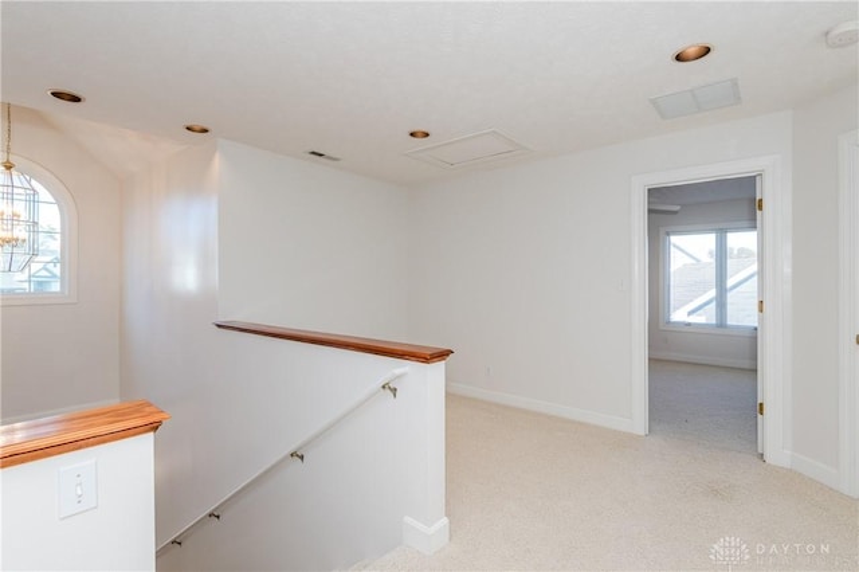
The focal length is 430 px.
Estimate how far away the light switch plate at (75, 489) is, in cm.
113.7
